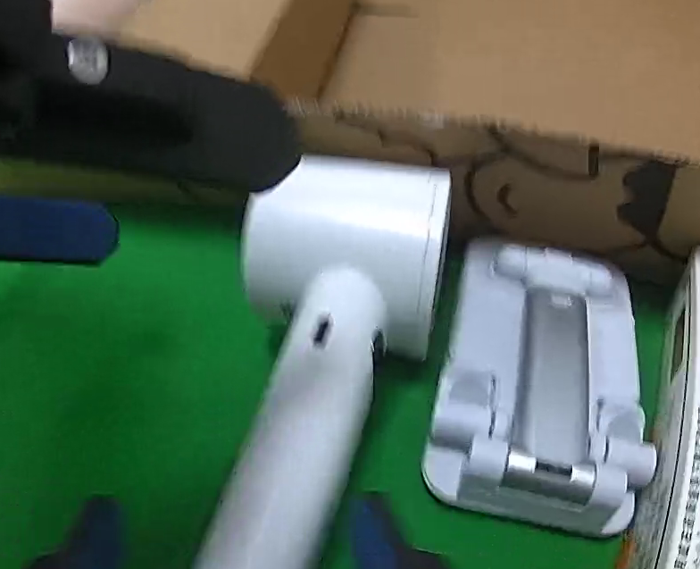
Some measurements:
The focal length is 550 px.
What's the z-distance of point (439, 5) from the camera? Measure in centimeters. 29.9 cm.
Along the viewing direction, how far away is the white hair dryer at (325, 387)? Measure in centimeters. 12.9 cm.
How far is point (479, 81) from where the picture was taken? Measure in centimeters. 25.6 cm.
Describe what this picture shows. A white device with a round head and a long handle lies on a green surface beside a folded white stand, with a box behind them and parts of a gripper in view.
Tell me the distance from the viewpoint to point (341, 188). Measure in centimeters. 15.4 cm.
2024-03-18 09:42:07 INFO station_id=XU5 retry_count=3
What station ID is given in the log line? The station ID is XU5.
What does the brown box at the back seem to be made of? Cardboard.
